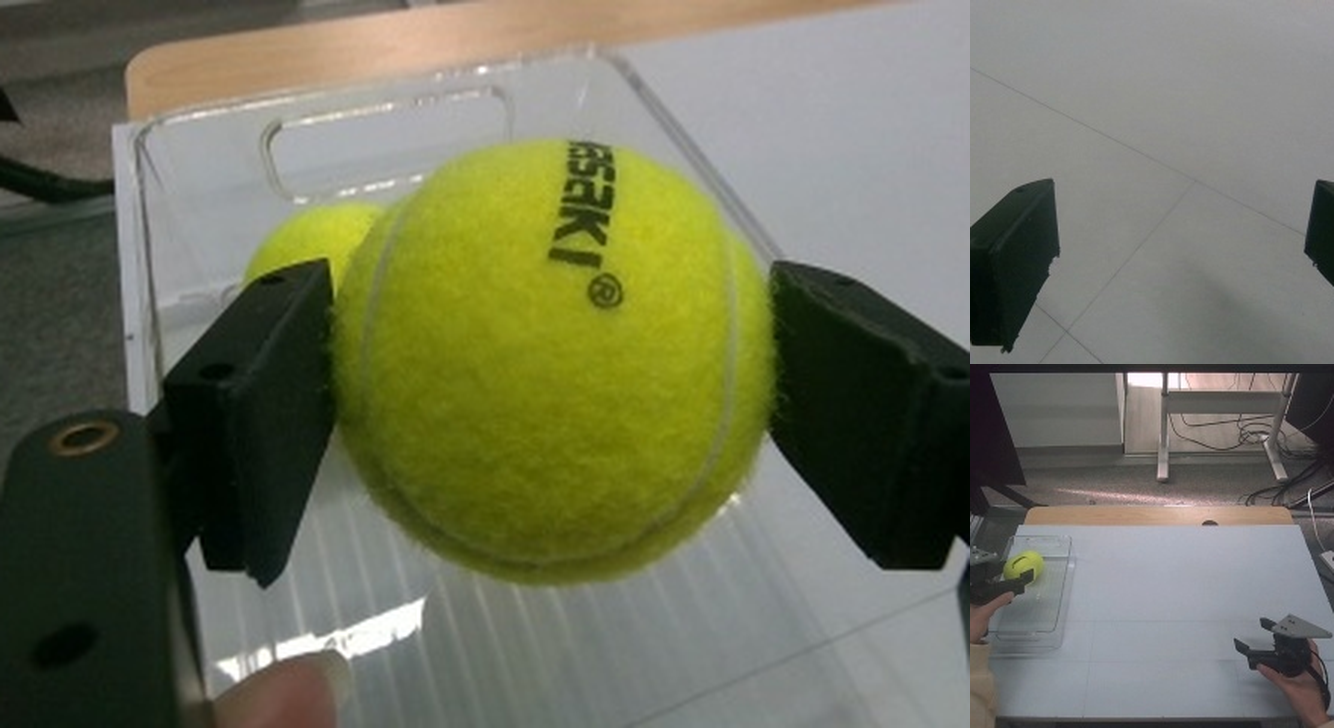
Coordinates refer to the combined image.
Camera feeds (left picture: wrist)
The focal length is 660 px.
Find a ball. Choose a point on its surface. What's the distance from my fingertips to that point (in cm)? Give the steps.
Where the fingertips would meet: at (534, 334), depth ~ 10.8 cm
Ball: at (552, 356), depth ~ 8.6 cm
Ahead = object depth - fingertip depth = 8.6 - 10.8 = -2.2 cm
Right of the fingertips ~ 0.1 cm
Down from the fingertips ~ 0.4 cm
Distance = sqrt(ahead**2 + right**2 + down**2) = sqrt((-2.2)**2 + 0.1**2 + 0.4**2) = 2.2 cm
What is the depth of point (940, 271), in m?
0.279
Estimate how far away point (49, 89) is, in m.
1.375
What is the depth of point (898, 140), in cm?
32.7
